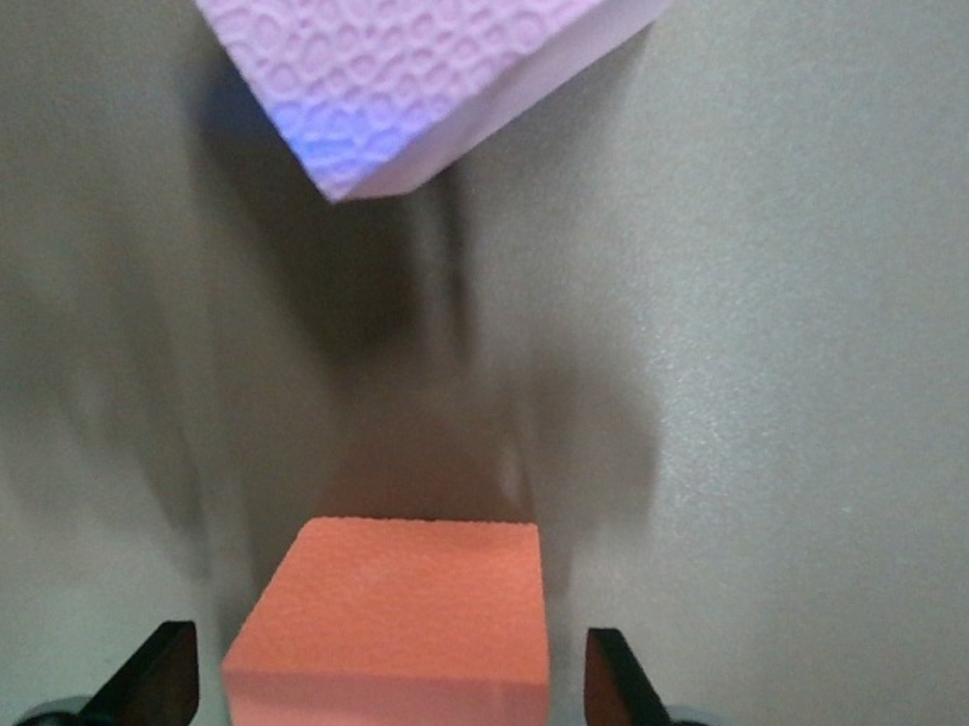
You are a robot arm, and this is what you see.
> Under 60 millimetres from my fingertips to the pink block at [382, 90]? Reply YES or NO.
NO
> How far from the tips of my gripper is the orange block at [386, 669]? No need to be exact. Use a full sentence.
From the end effector fingertips to the orange block at [386, 669] it is 57 millimetres.
